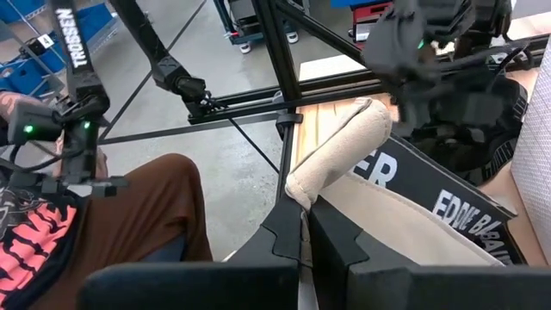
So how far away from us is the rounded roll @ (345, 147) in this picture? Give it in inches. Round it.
4 in

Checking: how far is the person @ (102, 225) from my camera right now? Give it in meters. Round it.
0.70 m

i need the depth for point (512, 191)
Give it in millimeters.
387 mm

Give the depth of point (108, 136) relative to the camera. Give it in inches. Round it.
94 in

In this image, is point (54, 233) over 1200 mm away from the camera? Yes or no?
no

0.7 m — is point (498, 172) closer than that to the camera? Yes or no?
yes

